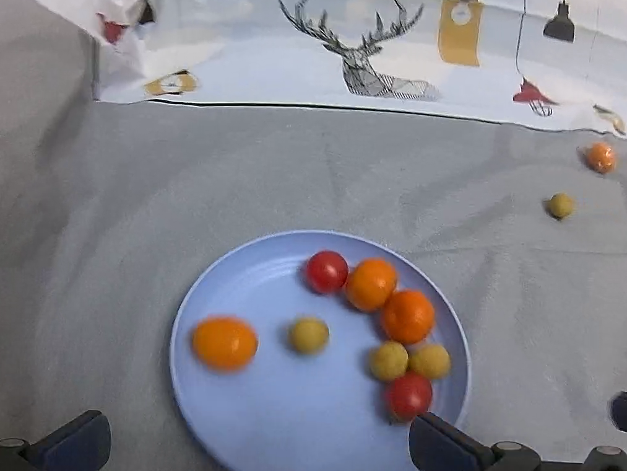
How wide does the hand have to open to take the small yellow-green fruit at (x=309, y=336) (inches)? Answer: It measures about 1.1 in.
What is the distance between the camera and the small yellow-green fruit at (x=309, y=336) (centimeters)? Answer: It's about 29.8 cm away.
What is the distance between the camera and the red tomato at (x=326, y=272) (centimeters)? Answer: 32.6 cm or so.
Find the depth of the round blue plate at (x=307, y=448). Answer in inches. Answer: The round blue plate at (x=307, y=448) sits about 10.7 in away.
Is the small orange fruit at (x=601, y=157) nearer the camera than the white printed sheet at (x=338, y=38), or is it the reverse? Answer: The small orange fruit is closer to the camera.
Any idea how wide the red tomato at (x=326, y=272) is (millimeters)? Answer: It's about 33 mm across.
